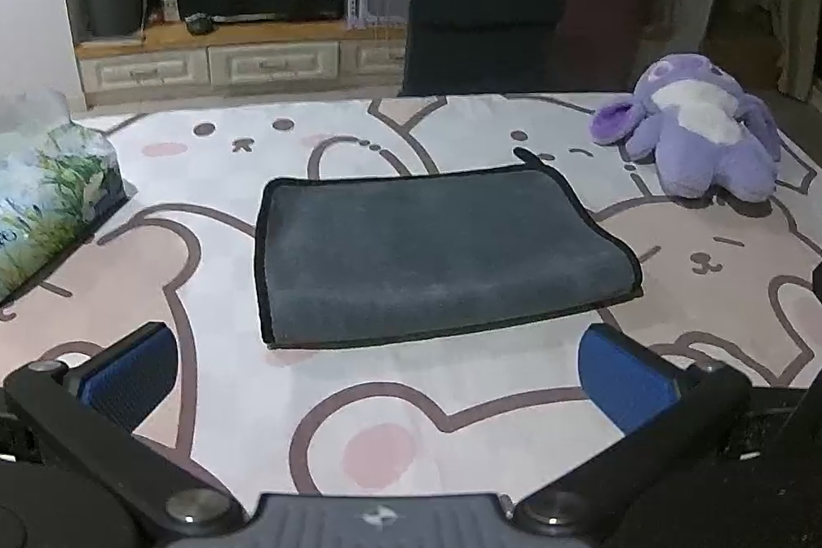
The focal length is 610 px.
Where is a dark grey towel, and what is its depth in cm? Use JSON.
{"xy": [359, 262], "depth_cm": 48.5}
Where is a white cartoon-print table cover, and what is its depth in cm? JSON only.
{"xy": [490, 410], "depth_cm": 38.9}
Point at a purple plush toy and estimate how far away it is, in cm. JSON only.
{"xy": [707, 134], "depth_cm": 57.7}
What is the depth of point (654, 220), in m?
0.56
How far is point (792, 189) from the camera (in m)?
0.61
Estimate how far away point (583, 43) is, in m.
2.06
